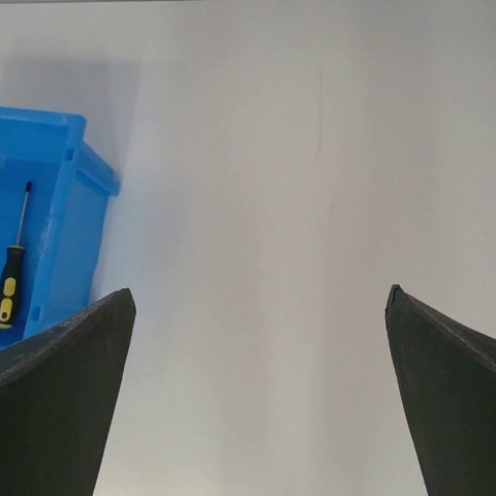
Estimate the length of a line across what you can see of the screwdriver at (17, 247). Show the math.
Physical span ≈ 15.9 cm
Edges: (1, 328), (30, 182)
Apparent span = √((30 − 1)² + (328 − 182)²) = 149 px
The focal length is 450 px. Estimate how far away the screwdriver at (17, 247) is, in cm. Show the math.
Depth = focal length × physical span ÷ apparent span = 450 × 15.9 ÷ 149 = 48.0 cm
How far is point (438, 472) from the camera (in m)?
0.106
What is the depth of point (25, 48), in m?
0.521
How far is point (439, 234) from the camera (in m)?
0.463
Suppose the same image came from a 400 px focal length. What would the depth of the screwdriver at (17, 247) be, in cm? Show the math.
Depth = focal length × physical span ÷ apparent span = 400 × 15.9 ÷ 149 = 42.7 cm
